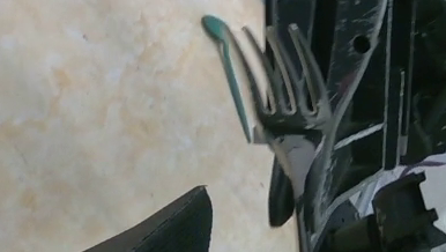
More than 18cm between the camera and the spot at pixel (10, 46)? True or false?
True.
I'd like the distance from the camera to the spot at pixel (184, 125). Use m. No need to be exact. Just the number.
0.52
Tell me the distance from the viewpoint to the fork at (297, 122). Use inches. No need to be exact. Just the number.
7
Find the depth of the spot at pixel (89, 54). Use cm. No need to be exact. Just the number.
47
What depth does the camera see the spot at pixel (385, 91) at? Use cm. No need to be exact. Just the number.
22
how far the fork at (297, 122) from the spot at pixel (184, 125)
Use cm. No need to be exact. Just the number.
34
